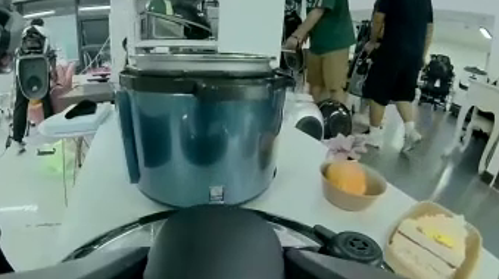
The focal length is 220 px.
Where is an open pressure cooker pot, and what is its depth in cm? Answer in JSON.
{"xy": [200, 129], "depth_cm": 24.5}
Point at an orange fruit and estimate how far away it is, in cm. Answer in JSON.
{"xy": [348, 176], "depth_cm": 33.0}
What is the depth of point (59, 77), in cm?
263.8
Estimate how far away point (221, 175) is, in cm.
27.4
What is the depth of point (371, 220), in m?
0.304
